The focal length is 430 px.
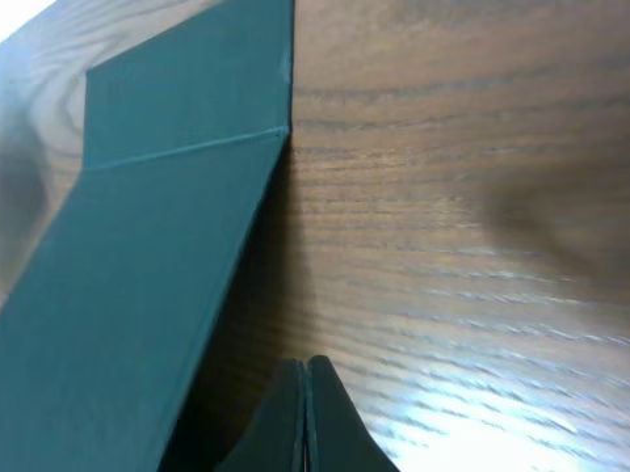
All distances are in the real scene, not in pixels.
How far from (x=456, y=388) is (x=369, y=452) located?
9.4 centimetres

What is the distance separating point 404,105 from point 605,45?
6.1 centimetres

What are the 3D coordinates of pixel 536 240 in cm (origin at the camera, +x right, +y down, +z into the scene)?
(6.7, 0.1, 13.1)

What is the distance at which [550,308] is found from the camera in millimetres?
128

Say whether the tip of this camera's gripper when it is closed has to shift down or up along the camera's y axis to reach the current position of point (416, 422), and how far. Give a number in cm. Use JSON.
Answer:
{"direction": "down", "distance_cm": 3.1}

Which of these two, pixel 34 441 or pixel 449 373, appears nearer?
pixel 449 373

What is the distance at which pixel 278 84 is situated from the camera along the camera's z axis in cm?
19.6

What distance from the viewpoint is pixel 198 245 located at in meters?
0.183

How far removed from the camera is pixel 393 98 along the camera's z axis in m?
0.162

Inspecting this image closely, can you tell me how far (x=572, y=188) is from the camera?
12.6cm

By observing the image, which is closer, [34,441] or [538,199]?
[538,199]

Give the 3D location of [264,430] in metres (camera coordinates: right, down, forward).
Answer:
(-0.008, 0.030, 0.065)

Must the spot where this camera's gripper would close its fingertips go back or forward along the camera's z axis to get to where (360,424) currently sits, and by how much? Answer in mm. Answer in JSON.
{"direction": "back", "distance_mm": 27}

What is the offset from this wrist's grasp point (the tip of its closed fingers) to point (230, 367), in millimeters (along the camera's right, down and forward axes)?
(-38, 30, 114)

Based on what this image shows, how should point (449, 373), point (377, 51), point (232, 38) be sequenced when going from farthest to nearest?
point (232, 38)
point (377, 51)
point (449, 373)

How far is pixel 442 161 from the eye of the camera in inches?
5.87

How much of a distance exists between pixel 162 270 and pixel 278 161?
0.072 m

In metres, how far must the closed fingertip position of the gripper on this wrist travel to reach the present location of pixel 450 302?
0.072

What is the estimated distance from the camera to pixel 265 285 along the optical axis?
196 mm

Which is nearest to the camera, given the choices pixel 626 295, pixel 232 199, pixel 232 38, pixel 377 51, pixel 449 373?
pixel 626 295

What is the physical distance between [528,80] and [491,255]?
56mm

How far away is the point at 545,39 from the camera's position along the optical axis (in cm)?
13.1

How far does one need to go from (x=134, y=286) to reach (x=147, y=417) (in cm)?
6.6

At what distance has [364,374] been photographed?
164mm

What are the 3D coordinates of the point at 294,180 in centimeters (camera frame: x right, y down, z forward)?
(-0.9, -2.5, 18.9)

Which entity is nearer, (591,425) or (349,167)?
(591,425)

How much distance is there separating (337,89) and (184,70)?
0.111 meters
